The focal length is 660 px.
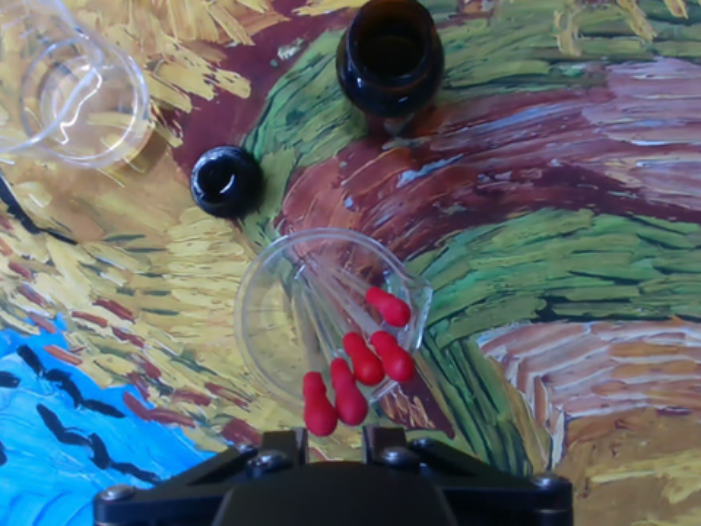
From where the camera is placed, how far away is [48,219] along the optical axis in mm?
412

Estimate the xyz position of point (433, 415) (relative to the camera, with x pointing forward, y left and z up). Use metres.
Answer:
(0.411, -0.051, -0.095)

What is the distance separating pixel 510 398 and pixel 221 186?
0.22 m

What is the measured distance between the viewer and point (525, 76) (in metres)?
0.40

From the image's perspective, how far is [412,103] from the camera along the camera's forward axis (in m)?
0.33

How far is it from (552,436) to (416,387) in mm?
88

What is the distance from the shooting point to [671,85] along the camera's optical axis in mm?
398

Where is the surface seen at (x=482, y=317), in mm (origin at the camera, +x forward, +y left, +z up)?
(408, -81, -34)

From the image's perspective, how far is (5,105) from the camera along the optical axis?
0.41 m

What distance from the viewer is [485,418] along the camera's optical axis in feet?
1.35

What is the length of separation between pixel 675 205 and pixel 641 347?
8.8 centimetres

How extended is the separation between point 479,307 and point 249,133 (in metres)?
0.18

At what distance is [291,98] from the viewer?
1.326ft

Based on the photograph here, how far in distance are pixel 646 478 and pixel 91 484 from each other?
34.5 cm

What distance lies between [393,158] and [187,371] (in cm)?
18.5

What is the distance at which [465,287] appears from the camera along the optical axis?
0.41m

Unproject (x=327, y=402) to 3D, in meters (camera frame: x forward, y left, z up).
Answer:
(0.292, 0.010, -0.062)

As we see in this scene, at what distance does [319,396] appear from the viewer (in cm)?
29.4
